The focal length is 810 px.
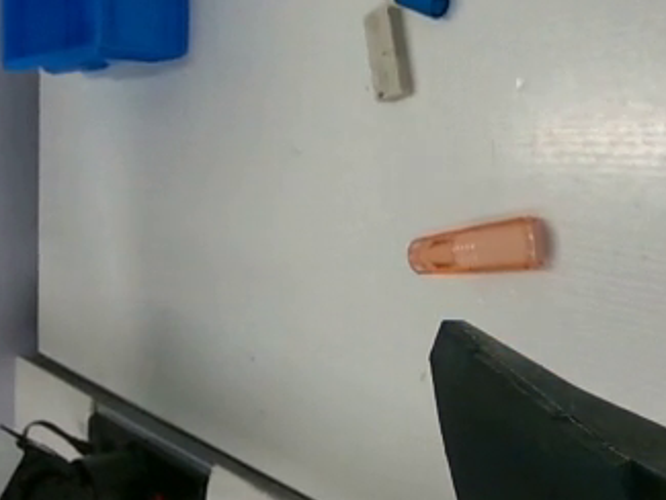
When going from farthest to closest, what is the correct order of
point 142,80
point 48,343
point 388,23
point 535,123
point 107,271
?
point 48,343 → point 107,271 → point 142,80 → point 388,23 → point 535,123

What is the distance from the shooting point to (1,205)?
88.2 centimetres

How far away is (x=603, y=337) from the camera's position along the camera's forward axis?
405mm

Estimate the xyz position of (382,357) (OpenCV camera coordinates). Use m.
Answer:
(0.029, 0.066, 0.509)

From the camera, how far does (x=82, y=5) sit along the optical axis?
76.3 cm

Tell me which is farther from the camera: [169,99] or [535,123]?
[169,99]

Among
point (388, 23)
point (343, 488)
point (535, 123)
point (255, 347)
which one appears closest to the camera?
point (535, 123)

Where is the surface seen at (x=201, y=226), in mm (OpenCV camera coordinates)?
(-106, -19, 643)

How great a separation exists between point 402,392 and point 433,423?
0.03 meters

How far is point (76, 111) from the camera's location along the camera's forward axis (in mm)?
795

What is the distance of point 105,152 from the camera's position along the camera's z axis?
0.76 metres

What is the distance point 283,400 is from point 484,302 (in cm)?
19.2

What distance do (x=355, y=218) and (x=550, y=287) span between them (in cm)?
14.0

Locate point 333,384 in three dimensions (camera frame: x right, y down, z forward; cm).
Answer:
(-0.1, 8.9, 54.4)

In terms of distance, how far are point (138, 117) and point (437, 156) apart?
1.118ft

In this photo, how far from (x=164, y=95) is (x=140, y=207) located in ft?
0.35

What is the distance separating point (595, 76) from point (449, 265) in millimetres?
124

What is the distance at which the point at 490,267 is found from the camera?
0.44 m

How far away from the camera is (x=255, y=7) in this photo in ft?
1.91

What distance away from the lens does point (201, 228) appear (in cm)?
64.3

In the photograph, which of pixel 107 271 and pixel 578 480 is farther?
pixel 107 271

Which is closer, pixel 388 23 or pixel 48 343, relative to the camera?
pixel 388 23

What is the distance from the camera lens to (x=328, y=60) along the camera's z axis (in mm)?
528
